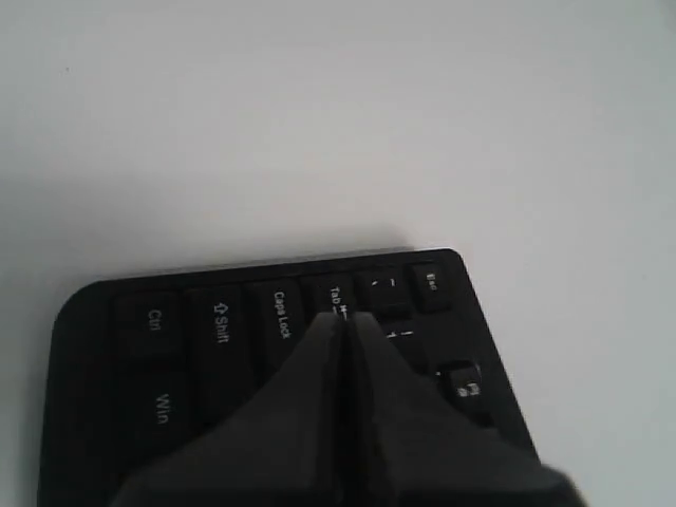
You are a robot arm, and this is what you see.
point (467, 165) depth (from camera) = 254mm
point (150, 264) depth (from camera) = 178mm
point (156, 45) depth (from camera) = 223mm
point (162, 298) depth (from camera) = 156mm
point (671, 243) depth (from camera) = 279mm
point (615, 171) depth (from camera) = 292mm
